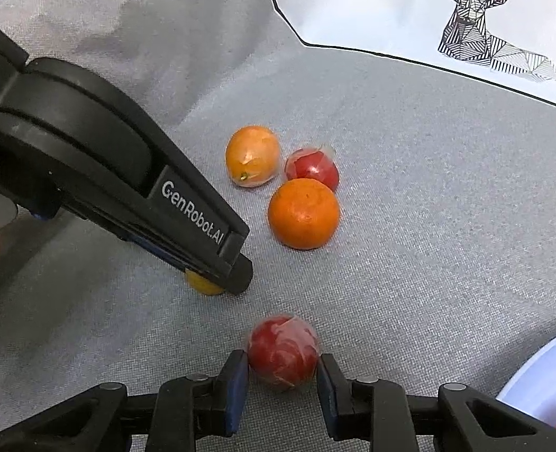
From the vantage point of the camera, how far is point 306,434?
15.2cm

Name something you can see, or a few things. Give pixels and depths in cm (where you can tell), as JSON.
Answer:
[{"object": "printed deer cloth", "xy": [493, 20], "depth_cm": 33.3}, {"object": "yellow fruit", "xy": [202, 283]}]

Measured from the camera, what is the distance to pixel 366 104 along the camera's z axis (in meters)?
0.30

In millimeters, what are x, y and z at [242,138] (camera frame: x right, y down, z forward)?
(-22, -55, 245)

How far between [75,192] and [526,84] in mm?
367

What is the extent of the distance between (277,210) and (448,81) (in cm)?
21.8

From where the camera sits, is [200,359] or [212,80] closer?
[200,359]

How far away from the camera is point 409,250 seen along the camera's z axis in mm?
206

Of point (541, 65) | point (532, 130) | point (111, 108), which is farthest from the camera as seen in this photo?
point (541, 65)

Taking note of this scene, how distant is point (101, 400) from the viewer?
0.258 ft

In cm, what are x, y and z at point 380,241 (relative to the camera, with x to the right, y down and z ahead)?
(5.6, 0.8, 21.3)

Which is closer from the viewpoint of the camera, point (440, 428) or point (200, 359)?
point (440, 428)

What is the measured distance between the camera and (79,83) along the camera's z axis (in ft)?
0.22

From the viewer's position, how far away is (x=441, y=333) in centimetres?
17.2

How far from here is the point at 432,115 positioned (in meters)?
0.28

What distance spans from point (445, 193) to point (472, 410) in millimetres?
173

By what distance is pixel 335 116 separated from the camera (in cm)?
29.4

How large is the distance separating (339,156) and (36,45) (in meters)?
0.22
